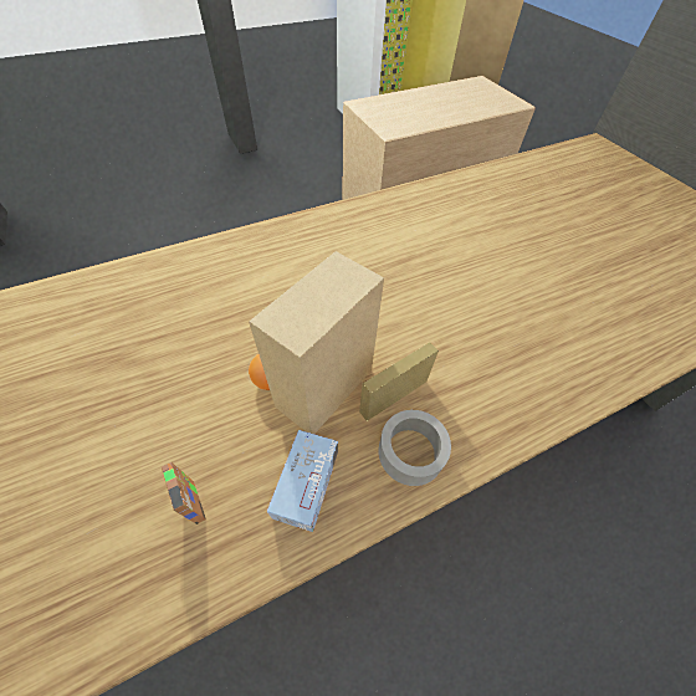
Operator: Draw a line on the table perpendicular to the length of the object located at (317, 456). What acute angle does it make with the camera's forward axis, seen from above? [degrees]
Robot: Approx. 74°.
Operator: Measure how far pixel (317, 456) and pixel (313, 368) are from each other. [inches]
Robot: Approx. 6 in.
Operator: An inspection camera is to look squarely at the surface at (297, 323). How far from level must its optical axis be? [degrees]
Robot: Approx. 90°.
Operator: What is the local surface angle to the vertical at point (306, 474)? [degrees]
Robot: Approx. 90°.
